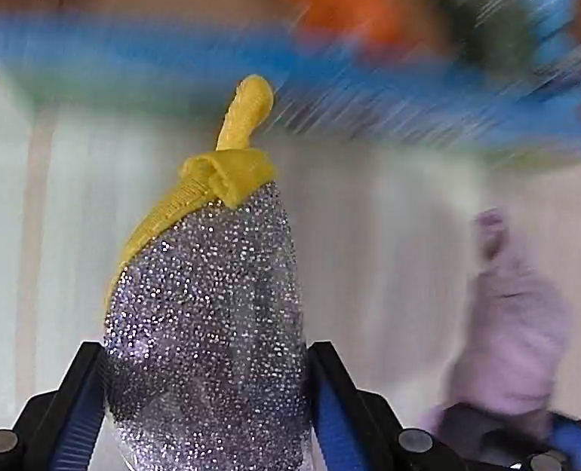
[request] Tell me how far into the scene the point at (15, 138) sits, measured from the camera.
[reply] 24.6 cm
[request] Depth of the point at (216, 181) from the viewer?
[reply] 10.9 cm
[request] please estimate depth for the point at (417, 191)
[reply] 30.6 cm
[request] Estimate the real-world distance between the point at (198, 237) and the point at (417, 191).
[reply] 22.9 cm
[request] which is nearer, the point at (99, 271) or the point at (374, 424)
[reply] the point at (374, 424)
[request] distance the point at (216, 181) and the point at (374, 424)
[reply] 6.5 cm
